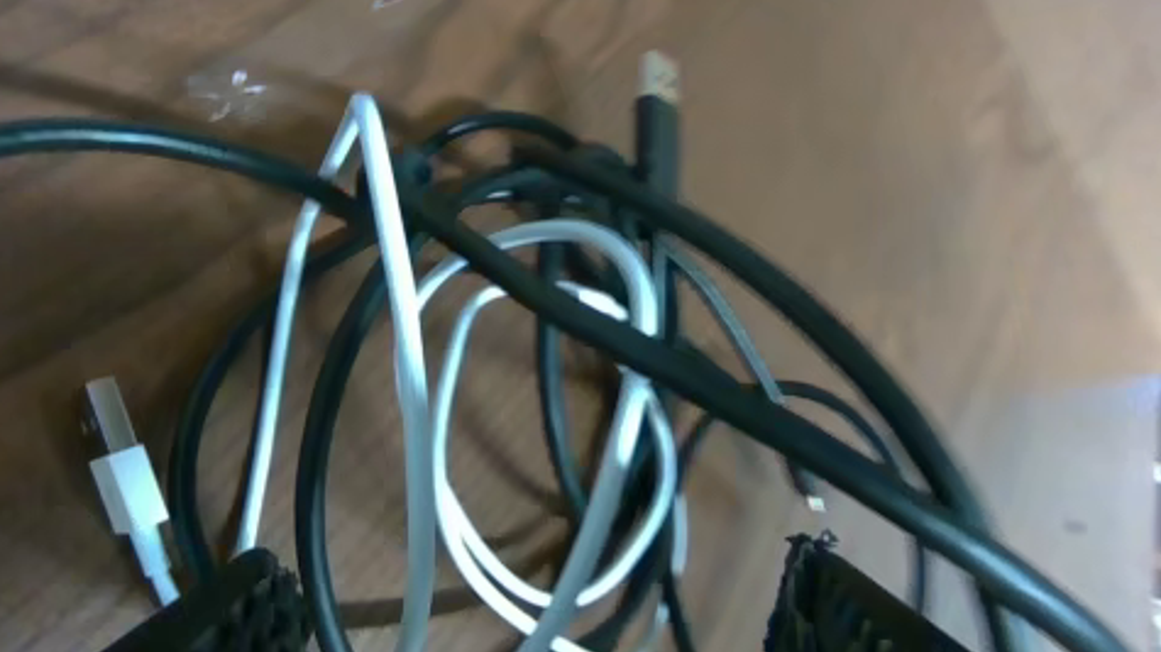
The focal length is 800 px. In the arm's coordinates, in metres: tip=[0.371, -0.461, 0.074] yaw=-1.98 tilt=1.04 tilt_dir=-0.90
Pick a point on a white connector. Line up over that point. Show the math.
White connector: at (125, 470)
Where the gripper would land: (317, 617)
Gap right in the picture ≈ -0.036 m
Gap up in the picture ≈ 0.022 m
Picture right, in the arm's axes = (cos(yaw), sin(yaw)) = (cos(-1.98), sin(-1.98)) = (-0.398, -0.917)
Picture up, in the arm's axes = (-sin(yaw), cos(yaw)) = (0.917, -0.398)
Move = gap right × picture right + gap up × picture up = -0.036 × (-0.398, -0.917) + 0.022 × (0.917, -0.398) = (0.035, 0.024) m
New position = tip + move = (0.371, -0.461) + (0.035, 0.024) = (0.406, -0.437) m
Distance to move = √(0.035² + 0.024²) = 0.042 m
Lined up already (within 0.02 m)? 0.042 ≥ 0.02, so no
